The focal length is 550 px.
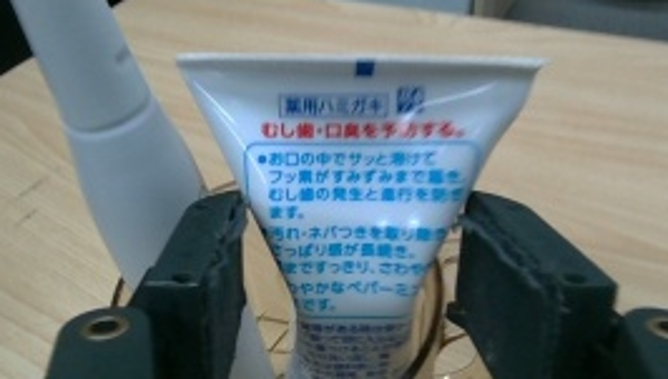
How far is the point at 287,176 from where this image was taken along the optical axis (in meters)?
0.091

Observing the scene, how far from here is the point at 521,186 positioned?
281 millimetres

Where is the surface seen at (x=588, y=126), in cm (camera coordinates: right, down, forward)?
(14.1, -3.5, 31.1)

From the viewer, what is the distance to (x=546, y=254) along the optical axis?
7.9 cm

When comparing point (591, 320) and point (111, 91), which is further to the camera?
point (111, 91)

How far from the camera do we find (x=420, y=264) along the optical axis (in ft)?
0.309

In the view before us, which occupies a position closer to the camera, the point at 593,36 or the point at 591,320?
the point at 591,320

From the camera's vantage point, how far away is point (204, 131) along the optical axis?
1.132 feet

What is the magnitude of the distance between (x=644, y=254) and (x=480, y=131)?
0.195 metres

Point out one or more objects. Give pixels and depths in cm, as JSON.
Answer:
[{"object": "white plastic toothbrush handle", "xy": [89, 86], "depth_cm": 9.8}]

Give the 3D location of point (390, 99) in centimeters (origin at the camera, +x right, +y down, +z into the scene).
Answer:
(0.9, -1.4, 8.6)

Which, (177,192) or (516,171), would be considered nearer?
(177,192)

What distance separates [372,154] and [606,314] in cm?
4.0

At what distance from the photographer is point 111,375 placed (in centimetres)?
5.8

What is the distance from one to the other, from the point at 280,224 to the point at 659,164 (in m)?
0.258

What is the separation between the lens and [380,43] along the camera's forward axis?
1.318 ft

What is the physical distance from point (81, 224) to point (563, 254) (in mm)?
275

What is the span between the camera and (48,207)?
307 millimetres
